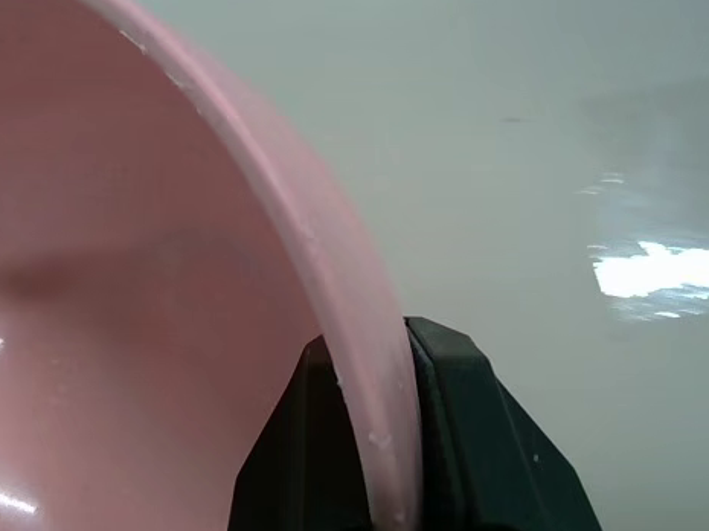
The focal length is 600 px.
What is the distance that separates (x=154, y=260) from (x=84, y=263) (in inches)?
0.79

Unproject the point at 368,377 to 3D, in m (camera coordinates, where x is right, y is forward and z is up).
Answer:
(0.001, 0.059, -0.011)

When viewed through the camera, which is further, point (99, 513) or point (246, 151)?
point (99, 513)

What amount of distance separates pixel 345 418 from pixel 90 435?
0.097m

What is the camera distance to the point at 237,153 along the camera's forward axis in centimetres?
5.6

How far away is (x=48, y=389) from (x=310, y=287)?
113 mm

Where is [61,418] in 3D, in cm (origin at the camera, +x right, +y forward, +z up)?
(-7.1, 14.0, -3.7)

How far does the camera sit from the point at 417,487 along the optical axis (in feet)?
0.210

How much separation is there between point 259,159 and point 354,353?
20 mm

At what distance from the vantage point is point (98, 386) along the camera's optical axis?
13.8 centimetres

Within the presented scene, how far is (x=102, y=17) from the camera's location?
64mm

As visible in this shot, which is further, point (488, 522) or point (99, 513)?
point (99, 513)

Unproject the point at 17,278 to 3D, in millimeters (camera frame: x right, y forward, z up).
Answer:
(-80, 139, -3)

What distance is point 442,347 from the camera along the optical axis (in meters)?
0.076

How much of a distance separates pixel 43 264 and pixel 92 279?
13mm

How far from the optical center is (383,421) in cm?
6.0

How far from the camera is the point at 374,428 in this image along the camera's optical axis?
59 mm

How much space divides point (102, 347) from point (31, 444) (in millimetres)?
31

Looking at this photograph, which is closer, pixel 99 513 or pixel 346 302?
pixel 346 302

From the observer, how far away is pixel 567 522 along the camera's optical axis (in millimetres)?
58

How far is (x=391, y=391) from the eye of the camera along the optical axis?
63 millimetres
